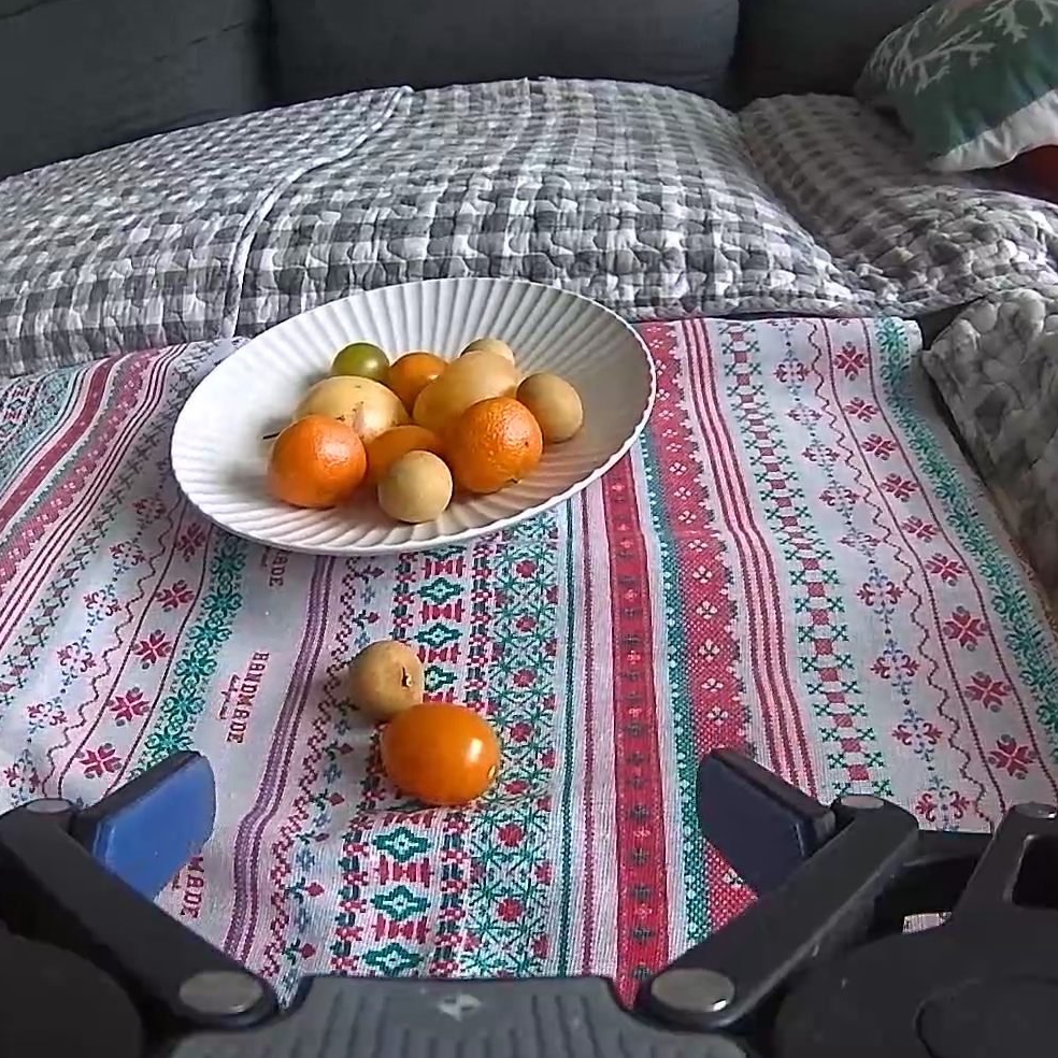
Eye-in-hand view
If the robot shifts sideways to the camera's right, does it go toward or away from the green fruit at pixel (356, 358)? Away from
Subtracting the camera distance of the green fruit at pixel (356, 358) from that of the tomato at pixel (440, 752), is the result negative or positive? Negative
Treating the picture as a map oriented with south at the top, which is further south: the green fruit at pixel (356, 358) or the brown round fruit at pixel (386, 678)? The green fruit
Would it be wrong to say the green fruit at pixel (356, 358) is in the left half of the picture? No
